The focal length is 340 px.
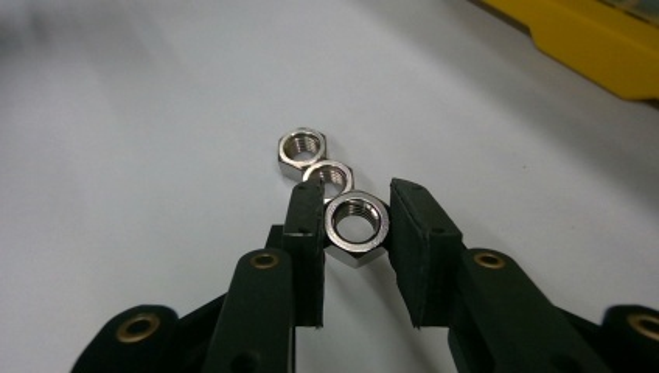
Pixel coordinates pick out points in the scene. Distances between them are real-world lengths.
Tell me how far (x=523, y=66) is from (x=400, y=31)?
2.70 inches

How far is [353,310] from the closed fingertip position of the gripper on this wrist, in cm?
3.6

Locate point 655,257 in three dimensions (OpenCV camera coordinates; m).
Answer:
(0.112, 0.025, 0.116)

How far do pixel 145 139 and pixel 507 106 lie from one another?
0.580 feet

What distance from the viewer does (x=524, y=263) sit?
119mm

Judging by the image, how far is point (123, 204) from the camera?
0.489ft

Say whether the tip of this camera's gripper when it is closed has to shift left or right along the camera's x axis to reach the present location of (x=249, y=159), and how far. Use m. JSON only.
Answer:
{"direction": "left", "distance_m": 0.045}

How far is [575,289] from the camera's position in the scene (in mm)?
113

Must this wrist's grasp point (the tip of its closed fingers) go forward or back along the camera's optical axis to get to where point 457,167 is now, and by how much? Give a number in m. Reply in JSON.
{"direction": "forward", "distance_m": 0.031}

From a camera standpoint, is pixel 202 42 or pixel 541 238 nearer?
pixel 541 238

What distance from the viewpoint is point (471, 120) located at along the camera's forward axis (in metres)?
0.156

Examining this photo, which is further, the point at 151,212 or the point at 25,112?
the point at 25,112

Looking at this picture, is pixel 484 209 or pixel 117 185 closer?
pixel 484 209

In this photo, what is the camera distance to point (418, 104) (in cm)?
16.4

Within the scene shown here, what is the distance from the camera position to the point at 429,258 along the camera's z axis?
0.072 meters

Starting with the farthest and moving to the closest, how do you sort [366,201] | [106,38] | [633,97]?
[106,38], [633,97], [366,201]

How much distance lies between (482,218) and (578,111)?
7.6 centimetres

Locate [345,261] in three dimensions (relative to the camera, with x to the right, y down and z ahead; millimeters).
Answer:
(6, 25, 114)

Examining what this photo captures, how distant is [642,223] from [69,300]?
0.216m

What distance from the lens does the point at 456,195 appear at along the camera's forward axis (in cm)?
13.6

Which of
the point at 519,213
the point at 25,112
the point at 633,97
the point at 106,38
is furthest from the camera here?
the point at 106,38

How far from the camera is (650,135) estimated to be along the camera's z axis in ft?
0.465

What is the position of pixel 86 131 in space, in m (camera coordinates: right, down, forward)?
(-0.127, -0.029, 0.176)

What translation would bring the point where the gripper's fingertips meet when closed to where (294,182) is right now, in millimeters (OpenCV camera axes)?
(-24, -8, 34)

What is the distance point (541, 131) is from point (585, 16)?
56 millimetres

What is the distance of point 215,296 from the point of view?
0.122 m
